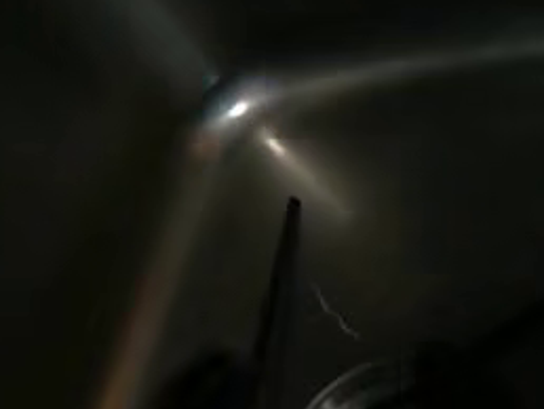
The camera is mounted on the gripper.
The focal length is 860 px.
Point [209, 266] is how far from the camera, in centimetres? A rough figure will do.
47 centimetres
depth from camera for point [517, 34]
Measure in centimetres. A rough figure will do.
43 centimetres
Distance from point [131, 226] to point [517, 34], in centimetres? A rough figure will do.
22 centimetres
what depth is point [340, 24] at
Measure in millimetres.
472 millimetres
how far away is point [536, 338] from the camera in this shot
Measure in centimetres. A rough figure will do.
36 centimetres
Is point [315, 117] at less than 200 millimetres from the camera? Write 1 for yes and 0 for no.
0
